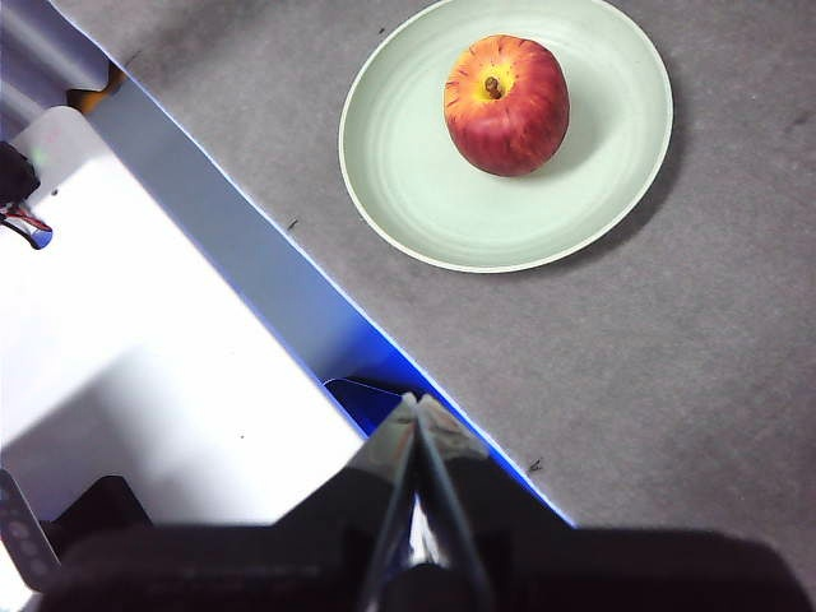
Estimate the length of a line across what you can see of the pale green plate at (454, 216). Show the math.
Actual size ≈ 19.9 cm
Opposite edges: (339, 136), (668, 136)
Size in the image = 668 − 339 = 329 px
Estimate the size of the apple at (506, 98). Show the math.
Actual size ≈ 7.5 cm
Opposite edges: (506, 35), (506, 175)
Size in the image = 175 − 35 = 140 px
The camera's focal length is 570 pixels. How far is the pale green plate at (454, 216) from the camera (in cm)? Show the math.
Distance from the camera = focal length × actual size / size in the image = 570 × 19.9 / 329 = 34.5 cm
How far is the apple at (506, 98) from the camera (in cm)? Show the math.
Distance from the camera = focal length × actual size / size in the image = 570 × 7.5 / 140 = 30.5 cm
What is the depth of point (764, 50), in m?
0.349
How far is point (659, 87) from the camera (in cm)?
33.6
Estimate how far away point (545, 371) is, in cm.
32.4
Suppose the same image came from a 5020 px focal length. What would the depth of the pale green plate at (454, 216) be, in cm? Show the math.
Distance from the camera = focal length × actual size / size in the image = 5020 × 19.9 / 329 = 303.6 cm
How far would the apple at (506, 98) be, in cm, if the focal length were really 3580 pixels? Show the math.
Distance from the camera = focal length × actual size / size in the image = 3580 × 7.5 / 140 = 191.8 cm
